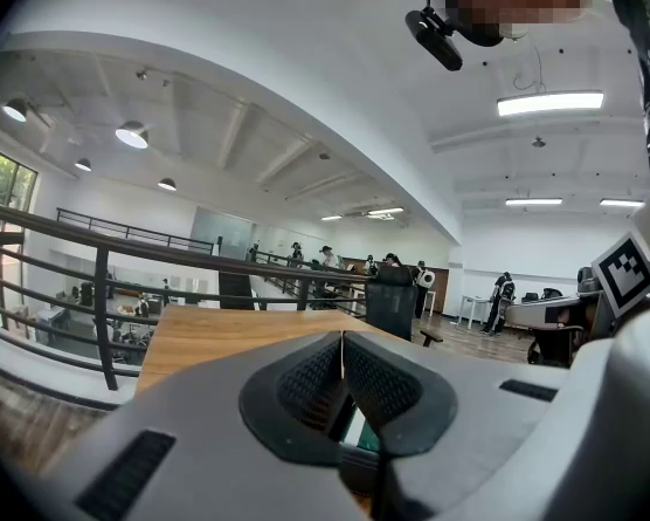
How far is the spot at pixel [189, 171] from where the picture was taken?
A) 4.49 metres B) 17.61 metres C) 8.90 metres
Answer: A
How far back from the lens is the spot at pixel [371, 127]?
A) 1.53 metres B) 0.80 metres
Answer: A
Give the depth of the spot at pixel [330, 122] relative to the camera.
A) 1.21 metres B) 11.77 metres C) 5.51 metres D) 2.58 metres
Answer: A
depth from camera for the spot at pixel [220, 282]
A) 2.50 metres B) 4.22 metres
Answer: B
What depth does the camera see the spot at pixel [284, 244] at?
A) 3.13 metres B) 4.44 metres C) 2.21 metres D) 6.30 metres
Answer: D
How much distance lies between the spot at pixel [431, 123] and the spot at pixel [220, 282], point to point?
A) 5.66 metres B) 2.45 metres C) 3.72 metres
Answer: A
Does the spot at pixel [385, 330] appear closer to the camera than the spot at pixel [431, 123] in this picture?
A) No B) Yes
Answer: B
